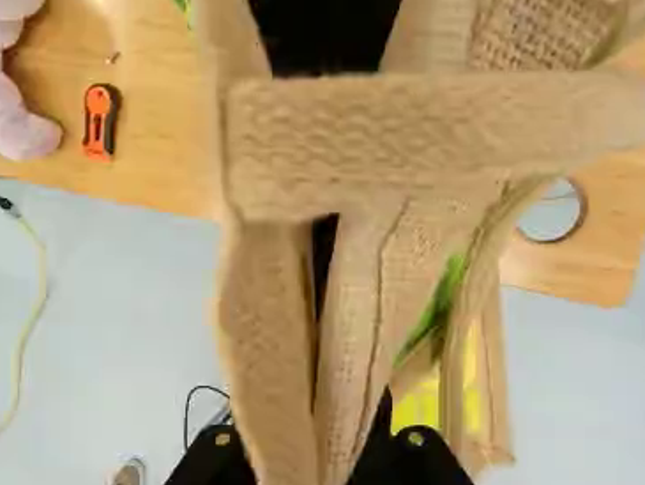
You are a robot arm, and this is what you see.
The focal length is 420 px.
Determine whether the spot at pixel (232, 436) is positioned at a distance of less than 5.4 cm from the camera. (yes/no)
No
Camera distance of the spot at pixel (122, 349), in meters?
Close to 1.458 m.
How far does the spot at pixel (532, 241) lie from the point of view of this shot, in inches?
Somewhere near 20.1 in.
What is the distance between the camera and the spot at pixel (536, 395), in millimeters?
Roughly 1213 mm from the viewpoint.
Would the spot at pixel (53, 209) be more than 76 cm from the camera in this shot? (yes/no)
Yes
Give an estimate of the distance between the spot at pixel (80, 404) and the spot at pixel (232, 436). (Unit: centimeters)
~172.2 cm
